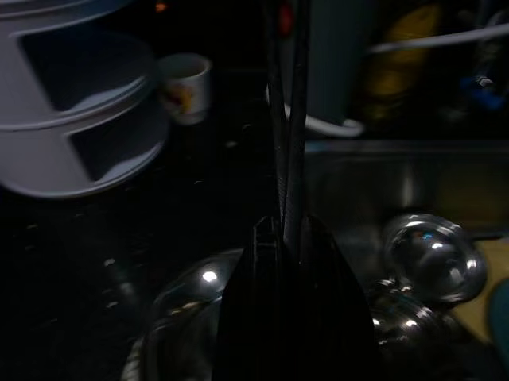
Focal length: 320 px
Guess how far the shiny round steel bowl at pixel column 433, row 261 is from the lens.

Roughly 55.6 cm

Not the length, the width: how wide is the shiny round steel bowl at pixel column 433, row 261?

Roughly 16.1 cm

